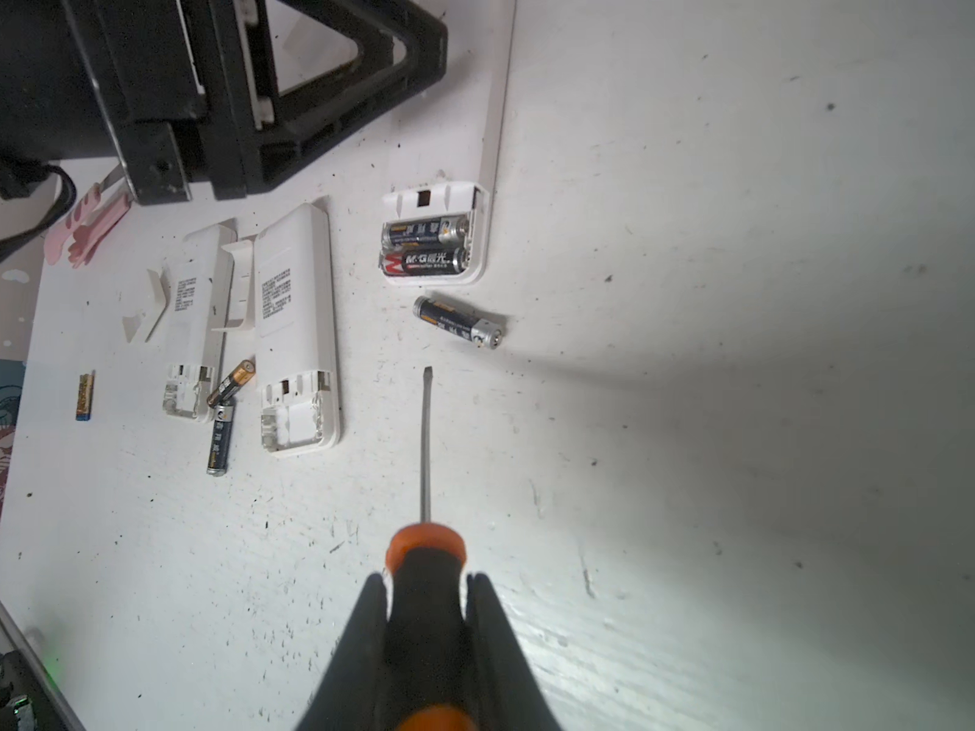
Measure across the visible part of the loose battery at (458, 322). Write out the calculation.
Real size ≈ 4.3 cm
Endpoints: (413, 305), (502, 340)
Size in the image = sqrt((502 - 413)^2 + (340 - 305)^2) = 96 px
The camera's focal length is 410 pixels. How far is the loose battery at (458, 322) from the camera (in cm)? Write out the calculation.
Distance from the camera = focal length * real size / size in the image = 410 * 4.3 / 96 = 18.4 cm
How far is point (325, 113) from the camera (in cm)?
12.8
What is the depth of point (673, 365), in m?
0.133
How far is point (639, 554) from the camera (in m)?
0.133
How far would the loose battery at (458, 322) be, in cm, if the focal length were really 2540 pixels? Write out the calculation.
Distance from the camera = focal length * real size / size in the image = 2540 * 4.3 / 96 = 113.8 cm
